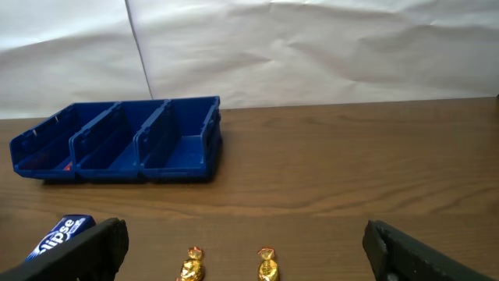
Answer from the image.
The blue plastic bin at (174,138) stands 8.2 cm high.
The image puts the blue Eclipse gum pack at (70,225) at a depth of 29.9 cm.
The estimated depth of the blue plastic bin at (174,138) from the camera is 47.6 cm.
